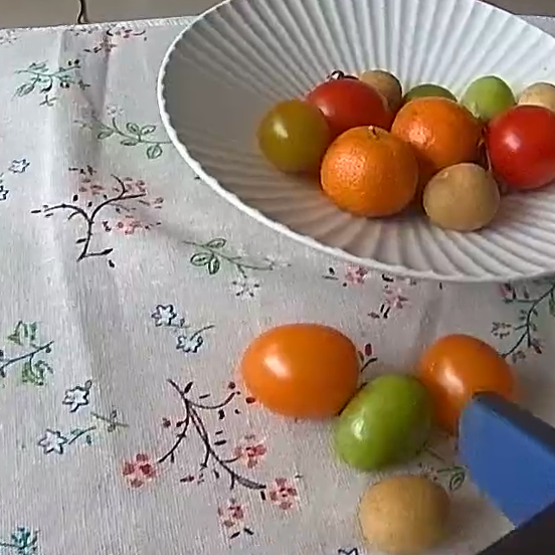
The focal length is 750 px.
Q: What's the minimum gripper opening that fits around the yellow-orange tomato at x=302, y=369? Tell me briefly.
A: The yellow-orange tomato at x=302, y=369: about 3.7 centimetres.
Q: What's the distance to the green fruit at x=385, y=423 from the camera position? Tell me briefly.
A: Around 21.2 centimetres.
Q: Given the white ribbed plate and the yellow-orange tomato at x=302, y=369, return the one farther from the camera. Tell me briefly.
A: The white ribbed plate lies farther out.
